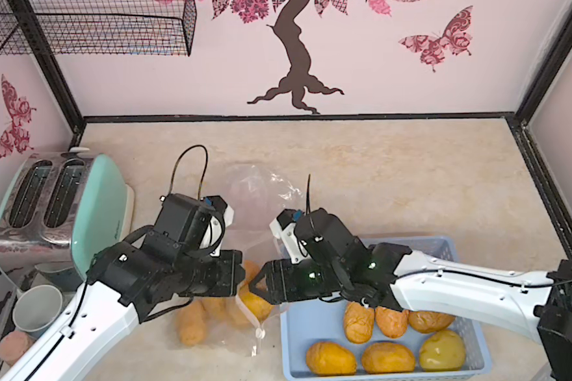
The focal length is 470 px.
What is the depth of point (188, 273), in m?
0.615
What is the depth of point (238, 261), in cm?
67.5
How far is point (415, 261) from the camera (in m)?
0.600
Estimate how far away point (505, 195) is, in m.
1.077
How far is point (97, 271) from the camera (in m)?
0.518
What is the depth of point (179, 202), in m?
0.583
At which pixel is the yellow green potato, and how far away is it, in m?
(444, 347), 0.822 m
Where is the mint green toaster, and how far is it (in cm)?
(55, 206), 85.0 cm
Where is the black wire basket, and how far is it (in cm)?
(142, 15), 80.2 cm
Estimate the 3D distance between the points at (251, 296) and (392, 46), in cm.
69.4
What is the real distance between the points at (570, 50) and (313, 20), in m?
0.598
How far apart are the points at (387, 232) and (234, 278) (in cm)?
46.1
